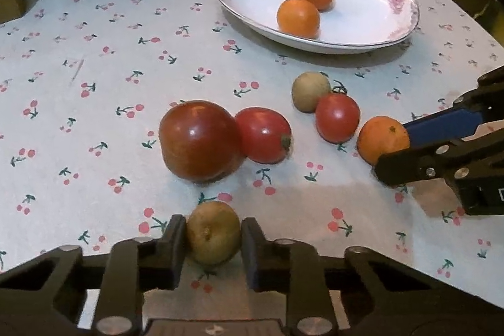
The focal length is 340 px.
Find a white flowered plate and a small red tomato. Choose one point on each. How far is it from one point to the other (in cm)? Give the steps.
White flowered plate: pixel (372, 14), depth ≈ 26.6 cm
Small red tomato: pixel (265, 132), depth ≈ 17.5 cm
Offset in the image plane ≈ 15.9 cm
Depth offset = 26.6 - 17.5 = 9.1 cm
Total distance = sqrt(offset in the image plane^2 + depth offset^2) = sqrt(15.9^2 + 9.1^2) = 18.3 cm
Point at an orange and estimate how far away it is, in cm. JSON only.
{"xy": [382, 134], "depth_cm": 17.2}
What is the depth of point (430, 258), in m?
0.148
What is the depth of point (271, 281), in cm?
9.9
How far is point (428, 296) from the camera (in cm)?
6.2
